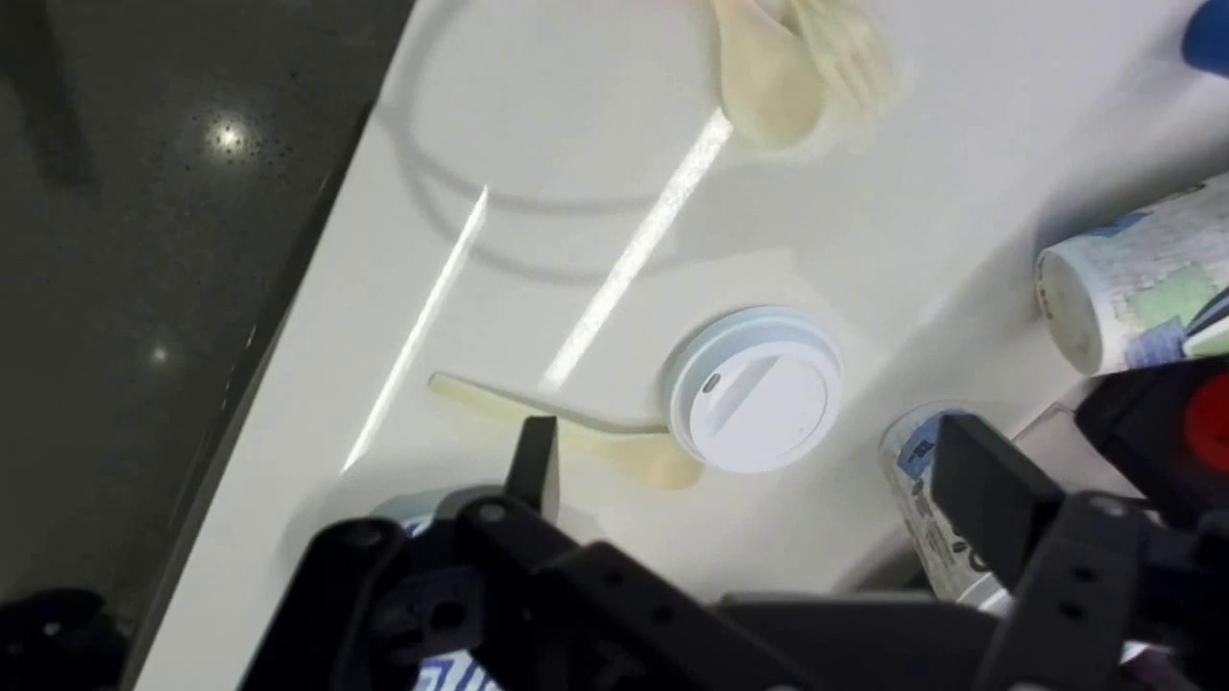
need width of the white lid @ column 753, row 377
92 millimetres
What distance separates the white lid @ column 753, row 377 from the pale utensil @ column 770, row 73?
146 millimetres
the depth at the white lid @ column 753, row 377?
349 millimetres
